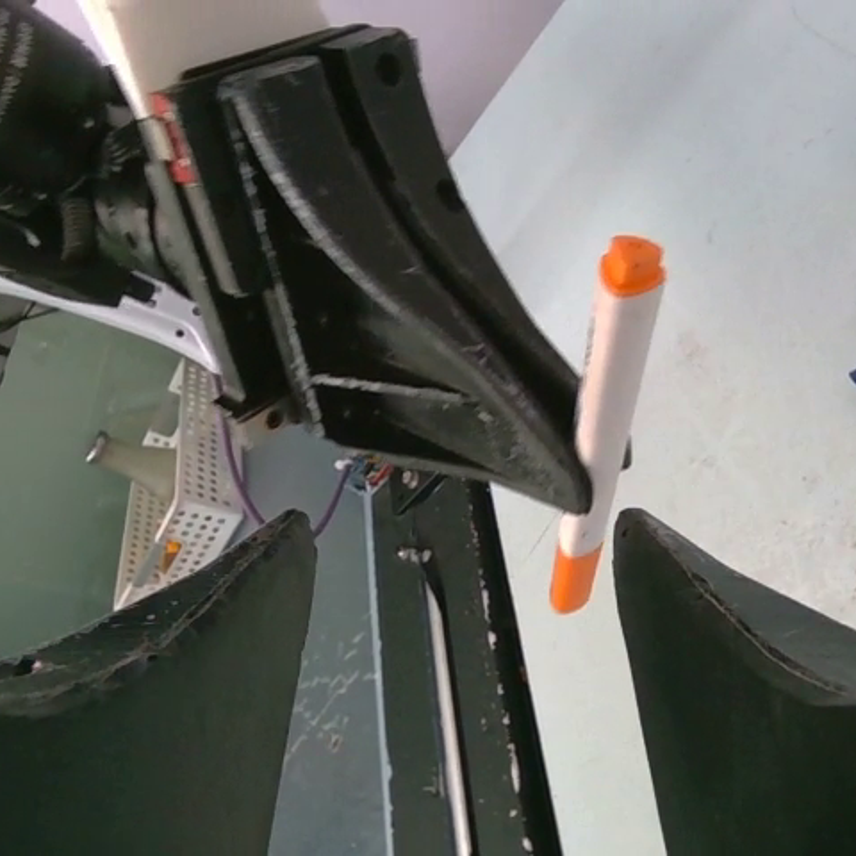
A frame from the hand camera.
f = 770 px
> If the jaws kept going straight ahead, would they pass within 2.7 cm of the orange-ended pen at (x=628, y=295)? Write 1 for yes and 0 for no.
0
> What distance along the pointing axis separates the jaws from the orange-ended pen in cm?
2.9 cm
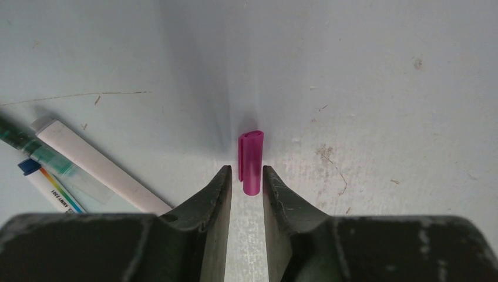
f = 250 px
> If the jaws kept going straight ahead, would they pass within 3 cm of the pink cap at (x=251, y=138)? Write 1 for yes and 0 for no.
1
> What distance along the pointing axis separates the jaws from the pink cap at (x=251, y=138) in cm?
1.3 cm
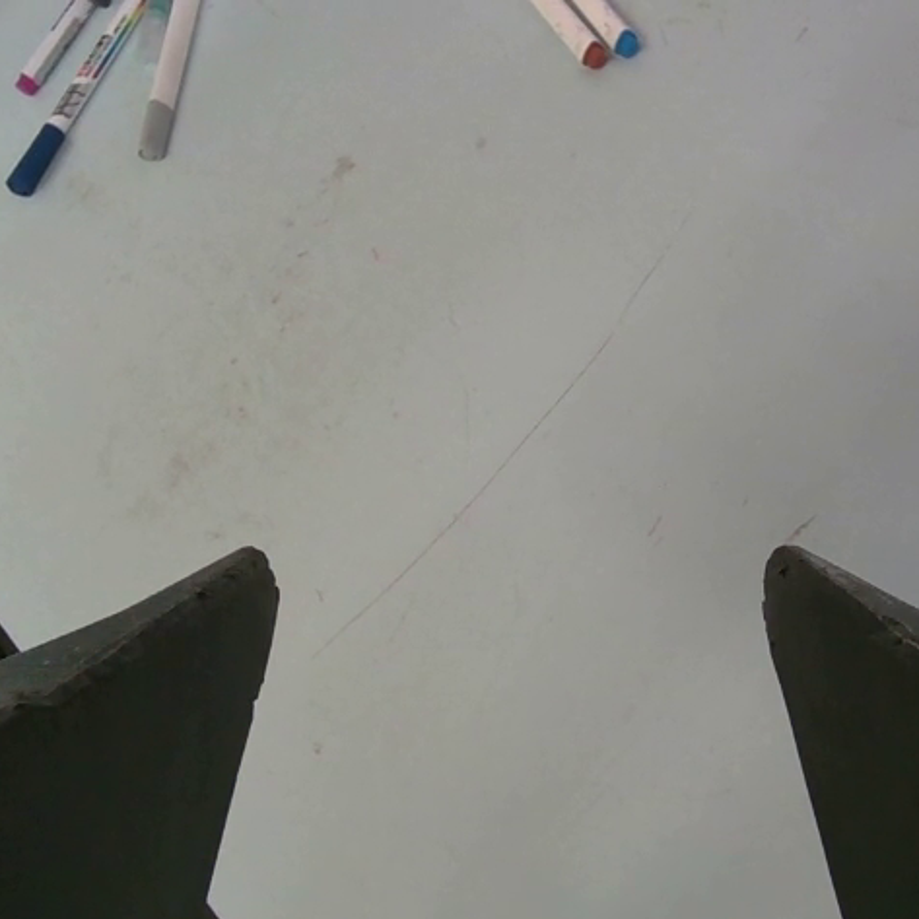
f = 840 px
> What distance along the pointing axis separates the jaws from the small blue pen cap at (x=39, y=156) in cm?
33.0 cm
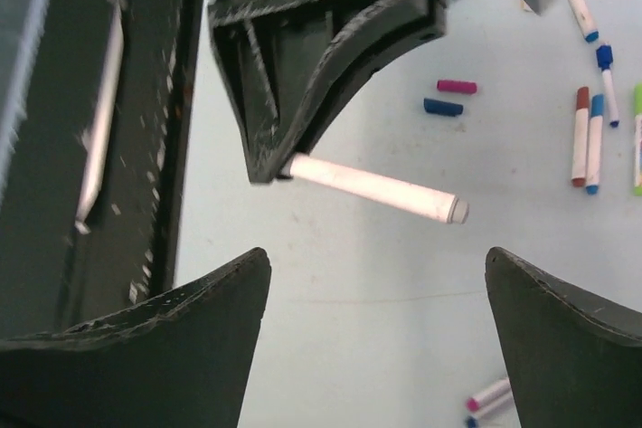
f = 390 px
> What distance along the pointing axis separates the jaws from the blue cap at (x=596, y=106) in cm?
28.9 cm
